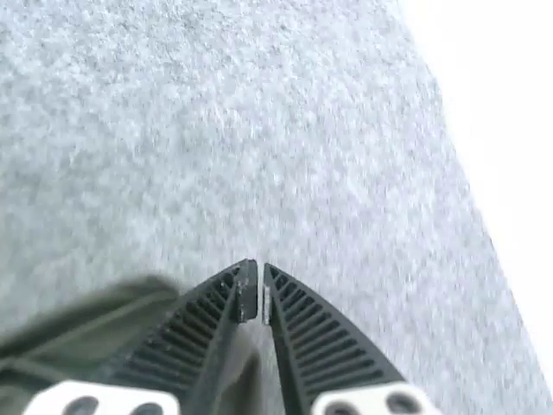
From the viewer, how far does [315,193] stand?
23.8cm

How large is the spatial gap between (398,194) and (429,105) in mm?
85

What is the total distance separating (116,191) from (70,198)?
0.019 meters

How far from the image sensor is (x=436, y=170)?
0.292 meters

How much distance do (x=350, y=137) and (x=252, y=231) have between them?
0.315 ft

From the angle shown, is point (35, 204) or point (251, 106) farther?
point (251, 106)

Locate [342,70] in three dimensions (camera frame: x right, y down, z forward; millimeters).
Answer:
(39, -94, 267)

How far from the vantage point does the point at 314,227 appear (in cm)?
23.3

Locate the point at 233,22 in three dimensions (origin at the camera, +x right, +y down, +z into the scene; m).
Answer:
(-0.031, -0.112, 0.236)

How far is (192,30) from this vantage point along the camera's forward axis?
0.732 feet

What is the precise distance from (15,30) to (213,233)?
0.437ft

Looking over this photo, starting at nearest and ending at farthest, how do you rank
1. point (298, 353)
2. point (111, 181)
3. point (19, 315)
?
1. point (298, 353)
2. point (19, 315)
3. point (111, 181)

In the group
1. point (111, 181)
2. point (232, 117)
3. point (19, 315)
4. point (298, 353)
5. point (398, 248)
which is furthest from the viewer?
point (398, 248)

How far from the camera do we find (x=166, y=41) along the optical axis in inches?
8.45

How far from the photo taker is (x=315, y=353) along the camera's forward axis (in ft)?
0.295

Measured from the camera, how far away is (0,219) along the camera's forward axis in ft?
0.540

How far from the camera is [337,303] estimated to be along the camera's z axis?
0.753ft

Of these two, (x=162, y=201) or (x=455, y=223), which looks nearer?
(x=162, y=201)

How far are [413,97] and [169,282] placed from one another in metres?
0.221

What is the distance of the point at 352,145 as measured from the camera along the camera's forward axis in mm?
258

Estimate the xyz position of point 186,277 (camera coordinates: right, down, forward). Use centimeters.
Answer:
(-4.9, 3.4, 19.4)

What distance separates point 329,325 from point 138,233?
0.123m

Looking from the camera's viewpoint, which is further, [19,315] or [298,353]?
[19,315]
